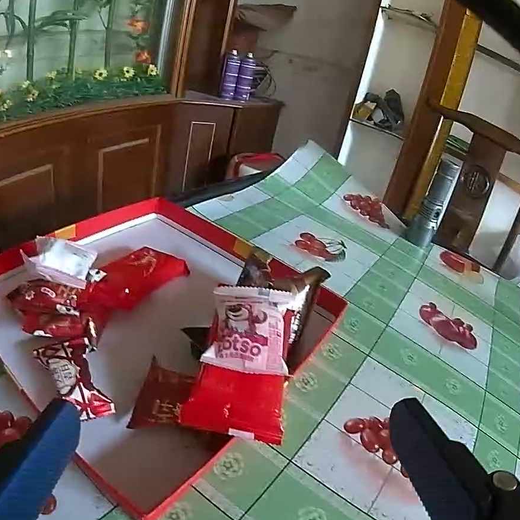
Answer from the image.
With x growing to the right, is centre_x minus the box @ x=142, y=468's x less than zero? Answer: no
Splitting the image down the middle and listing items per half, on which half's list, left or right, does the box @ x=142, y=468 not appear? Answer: right
